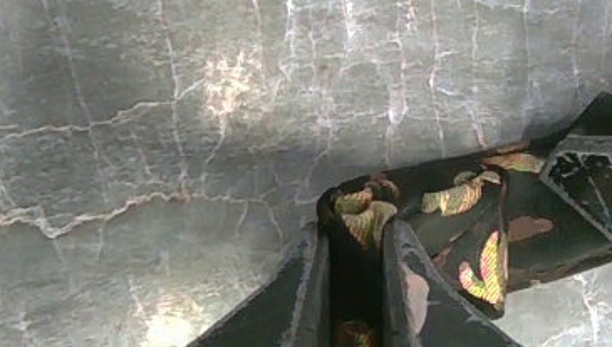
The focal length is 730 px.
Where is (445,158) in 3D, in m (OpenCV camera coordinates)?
(0.034, -0.004, 0.174)

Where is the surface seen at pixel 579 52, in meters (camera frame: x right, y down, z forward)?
(0.071, -0.031, 0.182)

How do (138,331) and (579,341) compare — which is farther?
(579,341)

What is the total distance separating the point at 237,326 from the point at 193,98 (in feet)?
0.215

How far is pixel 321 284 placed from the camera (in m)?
0.111

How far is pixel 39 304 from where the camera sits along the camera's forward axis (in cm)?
14.7

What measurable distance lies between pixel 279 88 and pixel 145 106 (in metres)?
0.028

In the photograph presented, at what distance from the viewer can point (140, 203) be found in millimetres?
149

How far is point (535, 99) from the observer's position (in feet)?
0.591

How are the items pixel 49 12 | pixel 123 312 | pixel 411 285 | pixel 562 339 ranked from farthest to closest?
1. pixel 562 339
2. pixel 123 312
3. pixel 49 12
4. pixel 411 285

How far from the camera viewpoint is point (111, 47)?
139mm

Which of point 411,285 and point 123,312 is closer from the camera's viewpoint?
point 411,285

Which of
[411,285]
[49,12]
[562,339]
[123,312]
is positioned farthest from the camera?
[562,339]

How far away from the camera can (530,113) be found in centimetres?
18.1

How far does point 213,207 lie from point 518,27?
8.5 centimetres

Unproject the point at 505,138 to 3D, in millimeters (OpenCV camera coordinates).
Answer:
(51, -9, 180)

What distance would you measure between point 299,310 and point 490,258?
7.7cm

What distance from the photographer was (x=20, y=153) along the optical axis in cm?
13.8

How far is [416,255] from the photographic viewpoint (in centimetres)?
12.2

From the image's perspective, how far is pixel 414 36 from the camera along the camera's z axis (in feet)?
0.533

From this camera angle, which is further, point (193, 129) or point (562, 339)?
point (562, 339)

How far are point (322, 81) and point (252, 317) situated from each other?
0.072 m

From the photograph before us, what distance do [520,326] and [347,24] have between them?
100mm
